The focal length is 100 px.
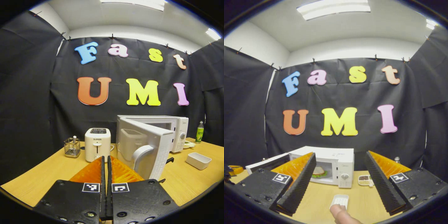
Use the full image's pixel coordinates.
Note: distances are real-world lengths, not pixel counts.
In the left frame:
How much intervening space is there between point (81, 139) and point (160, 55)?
135.4cm

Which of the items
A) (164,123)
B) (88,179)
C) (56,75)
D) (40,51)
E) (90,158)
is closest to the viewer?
(88,179)

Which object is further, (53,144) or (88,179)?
(53,144)

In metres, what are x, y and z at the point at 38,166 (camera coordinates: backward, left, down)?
(-0.261, 0.296, 0.250)

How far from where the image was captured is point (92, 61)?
0.864m

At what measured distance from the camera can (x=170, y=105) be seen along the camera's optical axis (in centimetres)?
85.0

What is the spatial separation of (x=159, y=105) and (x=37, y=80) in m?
1.095

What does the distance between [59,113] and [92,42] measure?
978 millimetres

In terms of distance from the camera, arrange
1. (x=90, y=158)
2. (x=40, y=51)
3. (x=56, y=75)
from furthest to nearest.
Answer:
(x=56, y=75), (x=40, y=51), (x=90, y=158)

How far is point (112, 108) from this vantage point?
2.750ft

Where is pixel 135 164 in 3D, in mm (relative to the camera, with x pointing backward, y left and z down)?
(-154, -44, 107)

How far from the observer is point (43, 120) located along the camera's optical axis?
0.682 meters

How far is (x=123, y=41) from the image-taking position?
0.913 m

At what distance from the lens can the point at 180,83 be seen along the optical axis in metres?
0.865

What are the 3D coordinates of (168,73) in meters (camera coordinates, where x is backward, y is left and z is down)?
(-0.878, -0.612, -0.467)

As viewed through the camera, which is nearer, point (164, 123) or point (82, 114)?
point (164, 123)

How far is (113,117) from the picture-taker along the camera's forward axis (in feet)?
2.734

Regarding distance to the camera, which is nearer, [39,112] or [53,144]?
[39,112]

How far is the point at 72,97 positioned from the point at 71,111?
5.45 inches

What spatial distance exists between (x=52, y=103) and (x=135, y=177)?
0.896 m

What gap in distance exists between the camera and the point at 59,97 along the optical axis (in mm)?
784

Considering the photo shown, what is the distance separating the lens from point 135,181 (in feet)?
0.215

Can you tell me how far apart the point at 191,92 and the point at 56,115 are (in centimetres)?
144.6
